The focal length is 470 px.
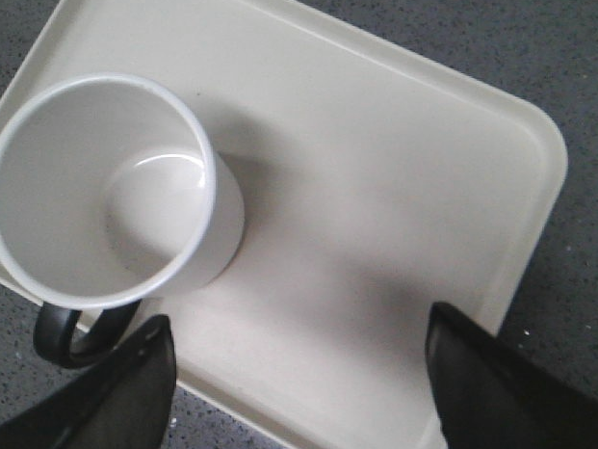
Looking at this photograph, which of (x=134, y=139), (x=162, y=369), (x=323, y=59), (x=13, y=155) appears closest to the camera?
(x=162, y=369)

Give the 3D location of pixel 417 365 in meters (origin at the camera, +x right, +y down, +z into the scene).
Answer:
(0.063, 0.075, 0.256)

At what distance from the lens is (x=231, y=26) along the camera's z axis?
289 mm

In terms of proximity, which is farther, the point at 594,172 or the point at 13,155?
the point at 594,172

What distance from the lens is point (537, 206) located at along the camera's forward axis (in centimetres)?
25.8

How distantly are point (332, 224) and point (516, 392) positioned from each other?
19.5 cm

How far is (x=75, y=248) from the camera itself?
0.23m

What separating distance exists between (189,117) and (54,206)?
0.08 m

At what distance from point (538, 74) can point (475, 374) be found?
24.5cm

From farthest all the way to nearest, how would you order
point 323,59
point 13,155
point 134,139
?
point 323,59
point 134,139
point 13,155

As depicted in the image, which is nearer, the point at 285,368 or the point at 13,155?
the point at 13,155

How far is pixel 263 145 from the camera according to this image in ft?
0.91

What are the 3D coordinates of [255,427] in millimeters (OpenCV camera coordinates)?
(-23, 106, 252)

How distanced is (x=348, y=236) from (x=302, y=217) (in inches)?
1.10

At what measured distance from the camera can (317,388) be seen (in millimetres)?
257

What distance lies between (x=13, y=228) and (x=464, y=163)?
0.23 metres

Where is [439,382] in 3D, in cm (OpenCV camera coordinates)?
(3.1, 3.5, 10.7)

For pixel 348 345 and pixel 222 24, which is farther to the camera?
pixel 222 24

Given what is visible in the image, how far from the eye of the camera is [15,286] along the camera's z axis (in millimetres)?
270

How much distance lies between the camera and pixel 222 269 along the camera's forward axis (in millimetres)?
267

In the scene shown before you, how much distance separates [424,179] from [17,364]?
25.1 centimetres

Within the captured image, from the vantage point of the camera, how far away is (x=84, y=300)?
0.596ft

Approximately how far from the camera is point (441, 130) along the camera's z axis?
272 millimetres
